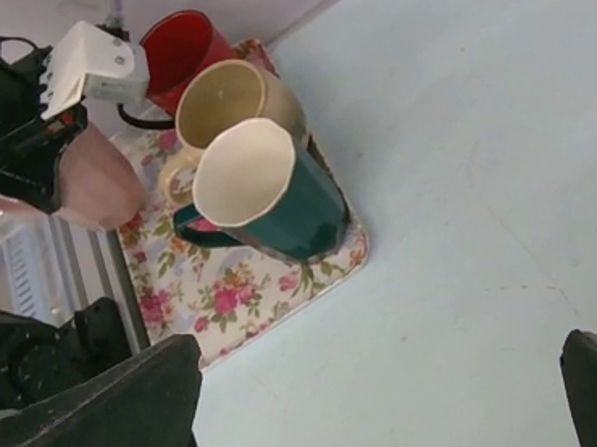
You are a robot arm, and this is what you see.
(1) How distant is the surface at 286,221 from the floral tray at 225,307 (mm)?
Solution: 143 millimeters
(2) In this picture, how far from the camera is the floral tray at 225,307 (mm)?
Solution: 552 millimeters
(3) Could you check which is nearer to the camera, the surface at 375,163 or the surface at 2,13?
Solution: The surface at 375,163
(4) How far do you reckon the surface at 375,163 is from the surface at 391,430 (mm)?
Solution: 221 millimeters
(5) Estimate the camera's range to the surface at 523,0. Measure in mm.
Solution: 530 millimeters
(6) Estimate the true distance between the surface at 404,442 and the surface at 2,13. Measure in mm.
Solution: 515 millimeters
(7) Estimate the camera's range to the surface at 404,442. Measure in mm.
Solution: 431 millimeters
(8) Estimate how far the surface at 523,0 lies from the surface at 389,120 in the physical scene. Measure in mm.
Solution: 152 millimeters
